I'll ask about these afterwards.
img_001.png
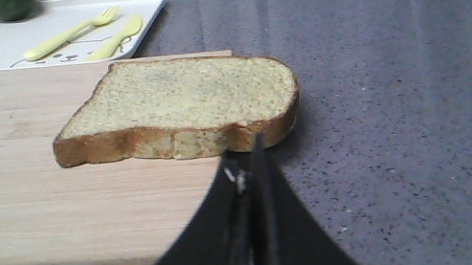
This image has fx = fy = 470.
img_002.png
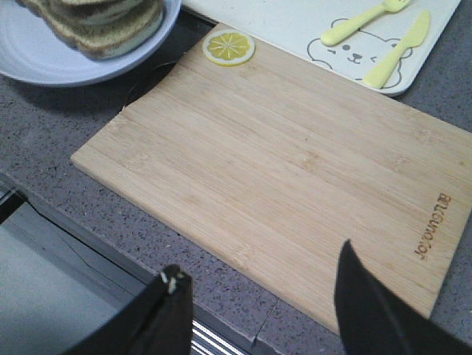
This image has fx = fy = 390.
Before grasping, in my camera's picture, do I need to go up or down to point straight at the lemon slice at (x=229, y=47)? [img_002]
up
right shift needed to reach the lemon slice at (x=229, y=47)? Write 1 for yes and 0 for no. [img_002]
0
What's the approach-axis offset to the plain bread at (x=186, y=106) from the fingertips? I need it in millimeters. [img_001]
170
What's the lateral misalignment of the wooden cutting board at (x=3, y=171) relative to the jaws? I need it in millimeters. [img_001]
144 to the left
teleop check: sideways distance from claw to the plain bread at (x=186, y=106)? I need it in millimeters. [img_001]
38 to the left
